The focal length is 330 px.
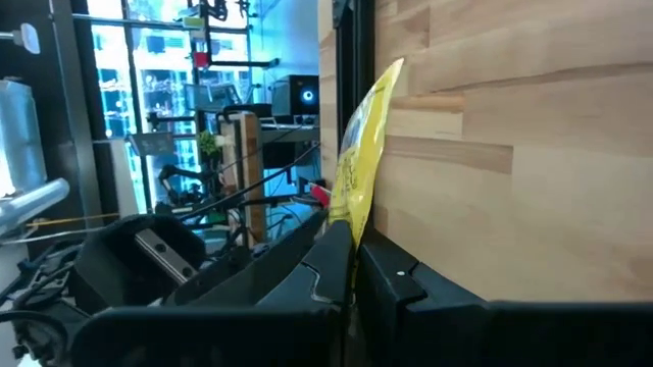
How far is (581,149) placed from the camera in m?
0.20

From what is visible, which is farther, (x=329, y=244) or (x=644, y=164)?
(x=644, y=164)

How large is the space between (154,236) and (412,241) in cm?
27.7

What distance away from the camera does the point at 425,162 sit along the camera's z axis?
1.129 ft

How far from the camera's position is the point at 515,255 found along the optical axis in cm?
25.5

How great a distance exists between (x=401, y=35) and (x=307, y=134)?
1.35 meters

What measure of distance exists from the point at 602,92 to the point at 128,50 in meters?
4.36

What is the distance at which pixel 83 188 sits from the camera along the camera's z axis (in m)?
3.63

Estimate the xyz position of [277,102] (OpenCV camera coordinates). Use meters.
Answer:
(-0.319, -0.550, 2.268)

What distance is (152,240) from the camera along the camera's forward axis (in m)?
0.18

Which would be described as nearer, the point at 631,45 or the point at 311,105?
the point at 631,45

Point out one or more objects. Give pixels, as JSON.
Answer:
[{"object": "packet", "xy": [362, 153]}]

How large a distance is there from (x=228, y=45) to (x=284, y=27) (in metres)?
0.96

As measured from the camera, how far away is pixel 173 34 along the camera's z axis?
3.74 meters

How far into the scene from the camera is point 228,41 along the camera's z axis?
388.6cm

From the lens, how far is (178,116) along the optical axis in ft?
12.67

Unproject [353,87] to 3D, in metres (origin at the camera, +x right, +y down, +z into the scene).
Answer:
(0.039, -0.127, 0.440)

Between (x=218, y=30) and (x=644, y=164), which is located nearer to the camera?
(x=644, y=164)
